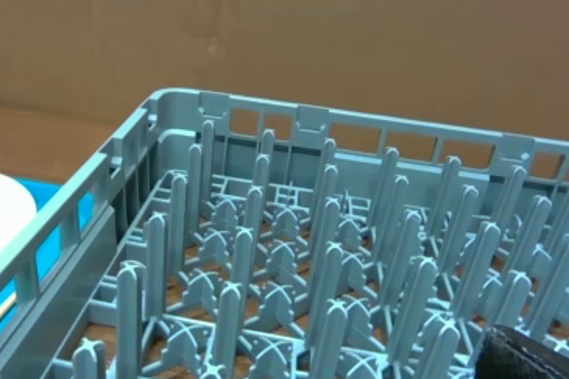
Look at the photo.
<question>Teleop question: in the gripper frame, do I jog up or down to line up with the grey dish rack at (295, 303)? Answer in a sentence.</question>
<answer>The gripper should go down.</answer>
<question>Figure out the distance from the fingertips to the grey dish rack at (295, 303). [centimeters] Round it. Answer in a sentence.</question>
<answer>It measures 27 cm.</answer>
